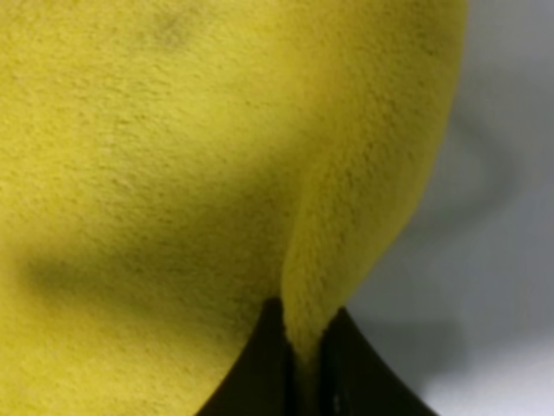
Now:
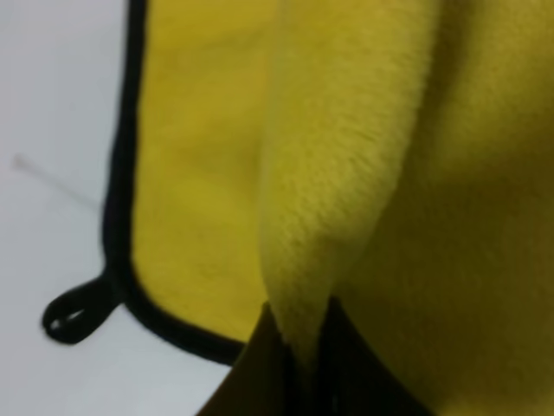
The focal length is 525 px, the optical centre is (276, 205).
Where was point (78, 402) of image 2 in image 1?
out of view
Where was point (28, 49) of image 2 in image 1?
out of view
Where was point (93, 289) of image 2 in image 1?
out of view
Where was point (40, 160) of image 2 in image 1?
out of view
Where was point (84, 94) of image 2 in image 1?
out of view
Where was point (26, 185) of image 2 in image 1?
out of view
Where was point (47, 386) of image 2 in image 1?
out of view
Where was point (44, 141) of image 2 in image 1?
out of view
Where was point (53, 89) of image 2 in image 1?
out of view
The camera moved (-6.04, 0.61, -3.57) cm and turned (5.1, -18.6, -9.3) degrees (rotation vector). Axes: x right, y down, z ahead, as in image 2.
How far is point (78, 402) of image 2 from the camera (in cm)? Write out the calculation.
Match in image 1: out of view, so can't triangulate
Estimated depth ≈ 23.6 cm
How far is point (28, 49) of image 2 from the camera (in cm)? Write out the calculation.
Match in image 1: out of view, so can't triangulate
Estimated depth ≈ 24.0 cm
